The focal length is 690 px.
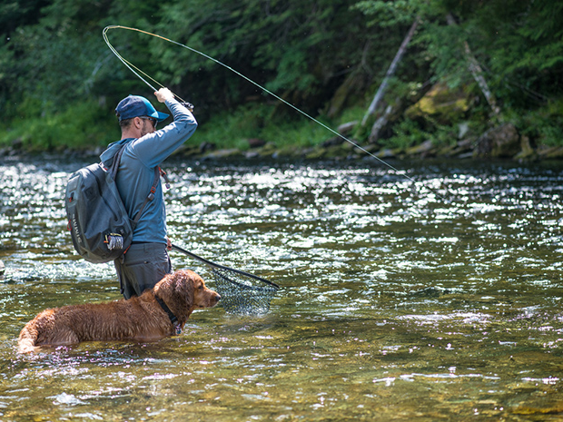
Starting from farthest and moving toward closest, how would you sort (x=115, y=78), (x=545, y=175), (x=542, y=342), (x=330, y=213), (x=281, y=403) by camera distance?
(x=115, y=78) > (x=545, y=175) > (x=330, y=213) > (x=542, y=342) > (x=281, y=403)

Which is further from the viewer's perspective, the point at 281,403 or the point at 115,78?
the point at 115,78

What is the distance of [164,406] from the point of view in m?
4.19

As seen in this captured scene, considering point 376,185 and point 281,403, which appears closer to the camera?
point 281,403

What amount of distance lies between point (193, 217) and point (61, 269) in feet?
15.4

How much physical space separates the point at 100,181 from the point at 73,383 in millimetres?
1508

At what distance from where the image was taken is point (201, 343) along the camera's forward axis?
5650 millimetres

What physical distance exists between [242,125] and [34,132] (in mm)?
13999

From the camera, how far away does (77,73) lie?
41515 mm

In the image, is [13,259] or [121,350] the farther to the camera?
[13,259]

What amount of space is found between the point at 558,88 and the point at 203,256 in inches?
781

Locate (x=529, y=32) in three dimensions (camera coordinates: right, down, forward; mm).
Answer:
(8232, -5929, 23048)

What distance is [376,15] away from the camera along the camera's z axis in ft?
115

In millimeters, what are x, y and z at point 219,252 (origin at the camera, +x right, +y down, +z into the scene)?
(-880, 591, 9825)

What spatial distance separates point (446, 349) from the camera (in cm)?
526

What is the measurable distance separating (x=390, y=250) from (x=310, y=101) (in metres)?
27.7

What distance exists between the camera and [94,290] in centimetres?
772

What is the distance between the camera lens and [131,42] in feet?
132

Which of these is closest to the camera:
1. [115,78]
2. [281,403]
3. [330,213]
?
[281,403]

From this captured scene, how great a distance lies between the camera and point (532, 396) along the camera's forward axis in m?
4.22

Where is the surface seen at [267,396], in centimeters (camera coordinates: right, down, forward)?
(-9, 116, 436)

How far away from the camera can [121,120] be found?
214 inches

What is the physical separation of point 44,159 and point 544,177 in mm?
24979
